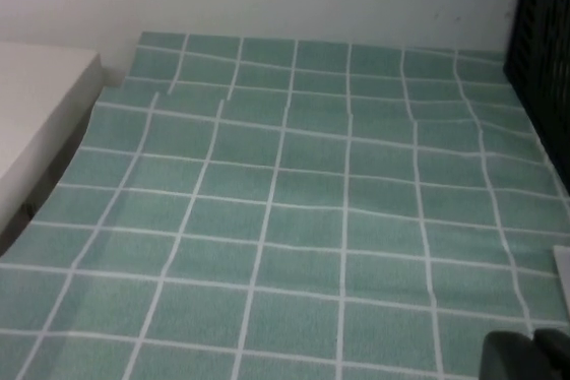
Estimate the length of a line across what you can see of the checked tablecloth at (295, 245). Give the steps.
Physical size ≈ 33.5 cm
Edges: (13, 244), (551, 246)
Size in the image = √((551 − 13)² + (246 − 244)²) = 538 px
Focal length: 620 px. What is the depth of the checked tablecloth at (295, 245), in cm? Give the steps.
Depth = focal length × physical size / size in the image = 620 × 33.5 / 538 = 38.6 cm
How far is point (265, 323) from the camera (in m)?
0.339
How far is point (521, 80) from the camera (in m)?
0.544
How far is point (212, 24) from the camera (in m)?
0.580
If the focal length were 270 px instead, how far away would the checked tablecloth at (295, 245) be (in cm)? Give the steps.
Depth = focal length × physical size / size in the image = 270 × 33.5 / 538 = 16.8 cm
